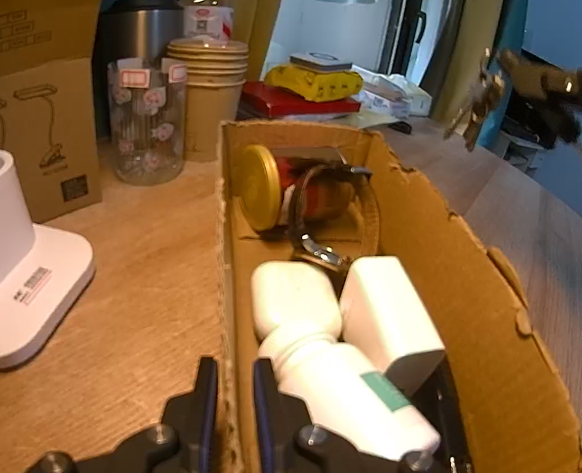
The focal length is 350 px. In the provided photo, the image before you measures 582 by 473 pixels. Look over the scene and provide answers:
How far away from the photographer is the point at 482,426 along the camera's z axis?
126 mm

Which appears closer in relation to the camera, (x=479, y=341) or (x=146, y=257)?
(x=479, y=341)

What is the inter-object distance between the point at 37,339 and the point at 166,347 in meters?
0.067

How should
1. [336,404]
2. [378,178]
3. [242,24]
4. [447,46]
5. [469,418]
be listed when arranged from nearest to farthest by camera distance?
[336,404], [469,418], [378,178], [242,24], [447,46]

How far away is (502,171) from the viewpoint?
20.98 inches

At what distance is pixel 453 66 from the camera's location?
1010mm

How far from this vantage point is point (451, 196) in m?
0.381

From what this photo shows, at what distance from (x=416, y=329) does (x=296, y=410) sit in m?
0.068

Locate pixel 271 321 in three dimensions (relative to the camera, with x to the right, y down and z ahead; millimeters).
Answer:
(-9, 38, 154)

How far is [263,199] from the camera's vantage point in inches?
8.26

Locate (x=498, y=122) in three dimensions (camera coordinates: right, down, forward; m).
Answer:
(0.715, -0.404, 0.969)

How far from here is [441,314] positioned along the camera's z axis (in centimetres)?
17.5

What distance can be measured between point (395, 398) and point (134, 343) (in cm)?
12.4

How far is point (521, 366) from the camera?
116 millimetres

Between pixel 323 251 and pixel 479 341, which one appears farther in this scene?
pixel 323 251

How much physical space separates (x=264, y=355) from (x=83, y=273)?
0.115 m

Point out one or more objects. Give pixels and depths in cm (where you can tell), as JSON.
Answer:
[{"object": "long open cardboard box", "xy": [486, 325], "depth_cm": 14.2}, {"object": "flat brown carton", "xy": [10, 107], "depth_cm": 15.2}, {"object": "steel flask", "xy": [139, 33], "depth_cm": 26.0}, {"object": "flowered glass jar", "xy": [147, 123]}, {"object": "wooden desk", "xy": [134, 270], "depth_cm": 19.2}, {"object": "red book", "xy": [289, 102], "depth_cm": 41.5}]

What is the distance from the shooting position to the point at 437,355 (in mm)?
126
